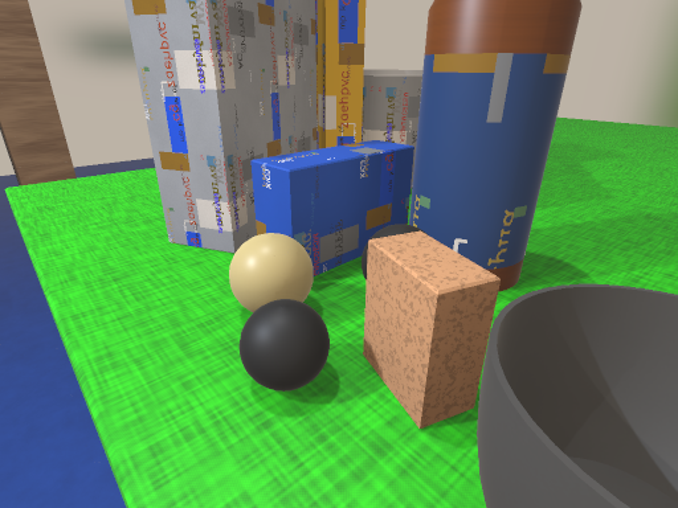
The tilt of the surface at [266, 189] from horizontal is 90°.
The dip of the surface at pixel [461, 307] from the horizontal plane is 90°.
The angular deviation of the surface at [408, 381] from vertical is 0°.
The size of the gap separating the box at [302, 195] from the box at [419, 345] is 0.068 m.
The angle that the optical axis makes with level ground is 25°.
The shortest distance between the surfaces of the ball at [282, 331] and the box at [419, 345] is 0.017 m.
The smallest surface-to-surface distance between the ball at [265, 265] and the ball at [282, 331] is 0.014 m.
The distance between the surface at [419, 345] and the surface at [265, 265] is 0.077 m.
